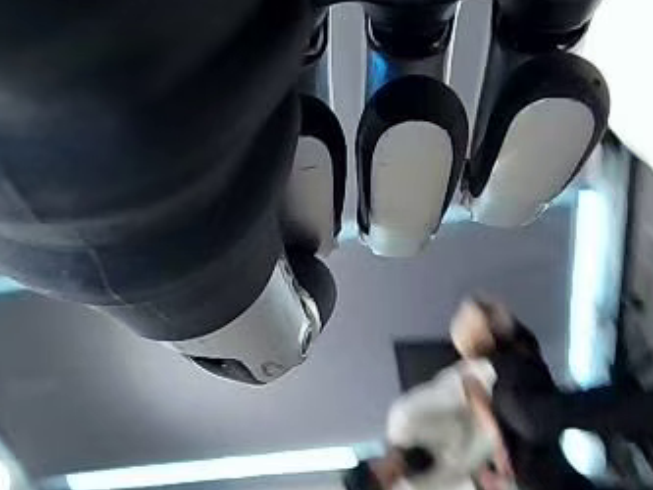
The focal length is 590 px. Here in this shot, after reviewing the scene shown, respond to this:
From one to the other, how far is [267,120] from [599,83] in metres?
0.084

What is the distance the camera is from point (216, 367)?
138mm

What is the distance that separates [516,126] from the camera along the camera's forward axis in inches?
5.05

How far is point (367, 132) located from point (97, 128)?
0.259 feet

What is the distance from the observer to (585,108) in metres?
0.123

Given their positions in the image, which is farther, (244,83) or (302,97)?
(302,97)

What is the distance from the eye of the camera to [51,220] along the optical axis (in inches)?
2.46

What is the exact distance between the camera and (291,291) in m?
0.125

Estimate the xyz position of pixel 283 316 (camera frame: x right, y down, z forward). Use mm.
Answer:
(-9, 15, 123)

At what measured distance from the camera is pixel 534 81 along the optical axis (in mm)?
123

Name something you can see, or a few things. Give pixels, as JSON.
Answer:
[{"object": "person", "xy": [489, 408]}]

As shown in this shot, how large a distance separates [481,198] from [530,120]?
27 millimetres

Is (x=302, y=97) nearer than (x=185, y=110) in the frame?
No

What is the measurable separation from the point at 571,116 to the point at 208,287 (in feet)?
0.278

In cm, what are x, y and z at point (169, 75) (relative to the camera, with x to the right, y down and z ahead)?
(-1.4, -1.4, 5.3)

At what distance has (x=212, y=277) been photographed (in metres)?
0.078

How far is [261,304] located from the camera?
0.109 m
